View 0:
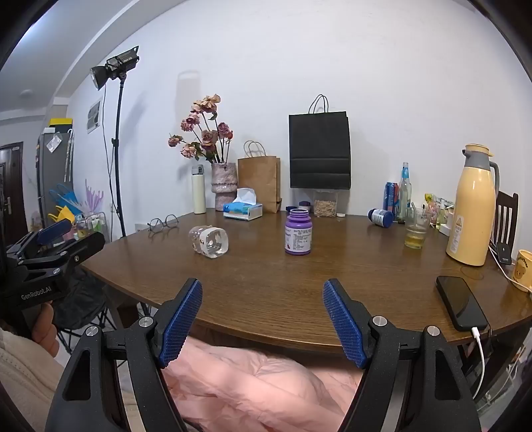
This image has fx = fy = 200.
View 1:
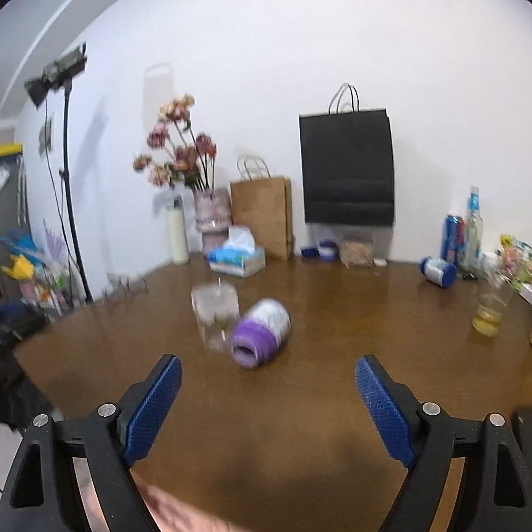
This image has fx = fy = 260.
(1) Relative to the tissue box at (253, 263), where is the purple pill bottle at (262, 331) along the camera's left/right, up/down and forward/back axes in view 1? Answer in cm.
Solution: 3.7 centimeters right, then 12.1 centimeters down, then 37.4 centimeters back.
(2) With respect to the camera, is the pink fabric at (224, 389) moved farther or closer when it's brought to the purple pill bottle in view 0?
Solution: Farther.
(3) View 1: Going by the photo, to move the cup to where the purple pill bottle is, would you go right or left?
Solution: Left.
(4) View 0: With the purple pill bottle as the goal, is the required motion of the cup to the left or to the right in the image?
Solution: Left.
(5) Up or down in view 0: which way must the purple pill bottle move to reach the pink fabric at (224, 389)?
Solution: Down.
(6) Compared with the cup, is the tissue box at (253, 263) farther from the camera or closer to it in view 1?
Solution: Farther.
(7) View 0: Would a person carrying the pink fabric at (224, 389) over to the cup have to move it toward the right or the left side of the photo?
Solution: Right.
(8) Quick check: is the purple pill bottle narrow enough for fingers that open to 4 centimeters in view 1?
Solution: No.
